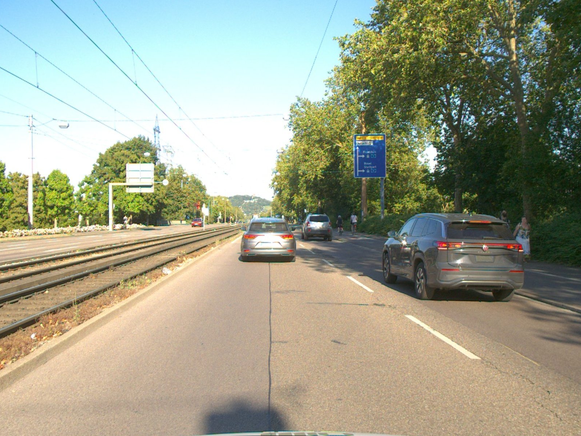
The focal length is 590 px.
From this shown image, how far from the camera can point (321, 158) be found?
2367 inches

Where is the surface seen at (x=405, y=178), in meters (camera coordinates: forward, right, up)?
(67.29, 13.10, 4.33)

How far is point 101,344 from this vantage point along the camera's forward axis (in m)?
6.92

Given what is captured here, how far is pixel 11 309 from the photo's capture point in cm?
1070

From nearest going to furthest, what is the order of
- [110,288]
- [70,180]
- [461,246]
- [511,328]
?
[511,328] → [461,246] → [110,288] → [70,180]

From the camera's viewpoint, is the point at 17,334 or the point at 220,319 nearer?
the point at 17,334

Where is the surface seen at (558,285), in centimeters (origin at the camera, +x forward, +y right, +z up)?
(1344, 607, -145)

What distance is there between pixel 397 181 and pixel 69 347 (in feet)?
203

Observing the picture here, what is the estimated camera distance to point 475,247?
10.0 meters

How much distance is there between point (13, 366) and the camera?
5288 millimetres

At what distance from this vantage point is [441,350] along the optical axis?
22.7 feet

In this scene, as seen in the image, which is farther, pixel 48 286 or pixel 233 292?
pixel 48 286

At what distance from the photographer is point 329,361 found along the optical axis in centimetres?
624

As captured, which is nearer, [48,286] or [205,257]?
[48,286]

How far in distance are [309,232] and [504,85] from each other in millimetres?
14366

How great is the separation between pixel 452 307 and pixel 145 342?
5718mm

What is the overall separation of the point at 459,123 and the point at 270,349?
30.7 meters

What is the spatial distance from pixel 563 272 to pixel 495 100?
17.5 m

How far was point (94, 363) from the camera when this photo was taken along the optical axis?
5.94 meters

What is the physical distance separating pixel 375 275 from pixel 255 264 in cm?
413

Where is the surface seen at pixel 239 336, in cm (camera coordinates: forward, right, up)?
(734, -64, -142)

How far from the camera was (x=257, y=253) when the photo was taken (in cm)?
1831

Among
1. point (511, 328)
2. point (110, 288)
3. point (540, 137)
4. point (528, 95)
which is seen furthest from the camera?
point (528, 95)
